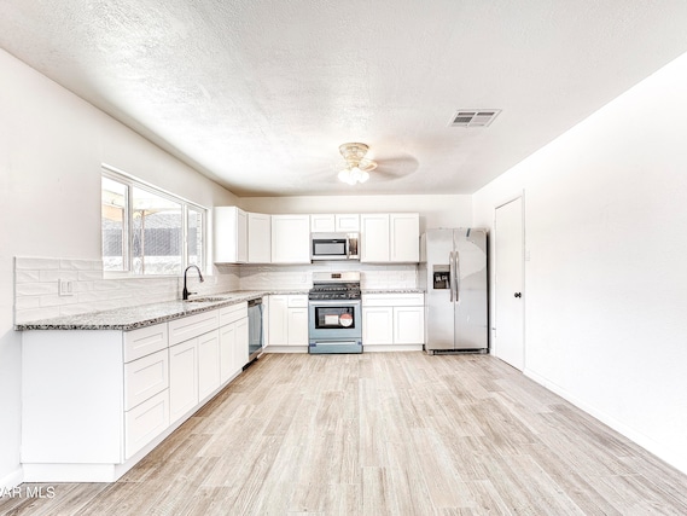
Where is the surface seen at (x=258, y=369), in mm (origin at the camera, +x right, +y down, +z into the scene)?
(-1039, 1375, 4415)

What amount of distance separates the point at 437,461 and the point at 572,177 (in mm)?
2574

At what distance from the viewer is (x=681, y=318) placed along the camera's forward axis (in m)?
1.97

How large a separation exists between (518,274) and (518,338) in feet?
2.49

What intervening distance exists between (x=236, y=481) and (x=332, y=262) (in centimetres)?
394

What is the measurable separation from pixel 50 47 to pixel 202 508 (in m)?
2.58

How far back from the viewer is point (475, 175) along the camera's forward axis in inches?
181

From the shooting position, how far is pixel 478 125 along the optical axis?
116 inches

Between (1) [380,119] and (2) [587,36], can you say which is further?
(1) [380,119]

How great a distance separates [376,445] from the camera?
7.89ft

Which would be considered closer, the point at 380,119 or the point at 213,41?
the point at 213,41

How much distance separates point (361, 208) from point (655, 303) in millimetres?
4171

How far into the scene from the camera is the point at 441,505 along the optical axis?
5.78 ft

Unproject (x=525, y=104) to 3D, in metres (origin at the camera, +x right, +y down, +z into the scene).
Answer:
(1.36, -1.14, 2.57)

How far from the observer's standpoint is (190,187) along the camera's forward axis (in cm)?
422

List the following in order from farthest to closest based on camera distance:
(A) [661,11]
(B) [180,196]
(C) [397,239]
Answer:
(C) [397,239] > (B) [180,196] > (A) [661,11]

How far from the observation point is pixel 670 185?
80.9 inches

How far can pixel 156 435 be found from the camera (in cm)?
240

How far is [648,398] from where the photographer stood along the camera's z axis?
2187 mm

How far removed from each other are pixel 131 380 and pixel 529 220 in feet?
12.7

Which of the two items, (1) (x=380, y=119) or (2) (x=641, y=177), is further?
(1) (x=380, y=119)

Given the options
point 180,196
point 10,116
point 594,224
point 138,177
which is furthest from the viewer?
point 180,196

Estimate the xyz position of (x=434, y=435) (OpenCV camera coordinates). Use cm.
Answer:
(66, 128, 252)
